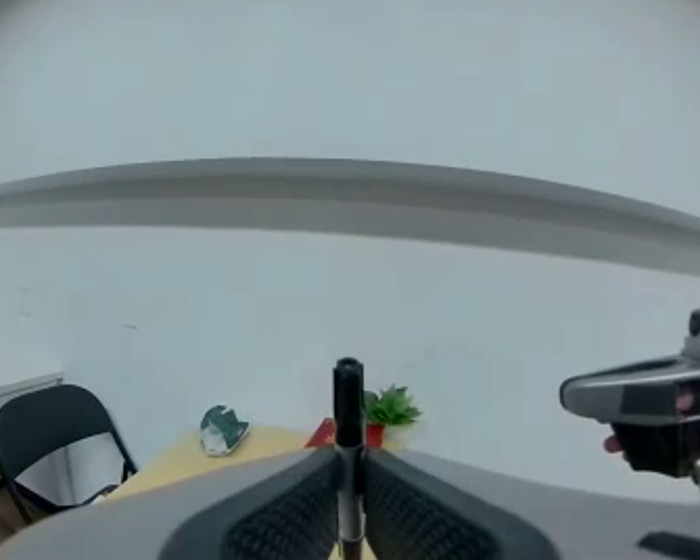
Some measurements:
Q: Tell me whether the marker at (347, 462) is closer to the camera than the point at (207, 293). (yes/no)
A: yes
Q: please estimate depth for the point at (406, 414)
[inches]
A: 33.3 in.
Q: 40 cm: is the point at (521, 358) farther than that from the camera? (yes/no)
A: yes
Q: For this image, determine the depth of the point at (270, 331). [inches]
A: Somewhere near 35.7 in.
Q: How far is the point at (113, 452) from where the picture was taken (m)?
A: I'd say 0.919 m.
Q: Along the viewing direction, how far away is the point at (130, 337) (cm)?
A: 93.4 cm, roughly.
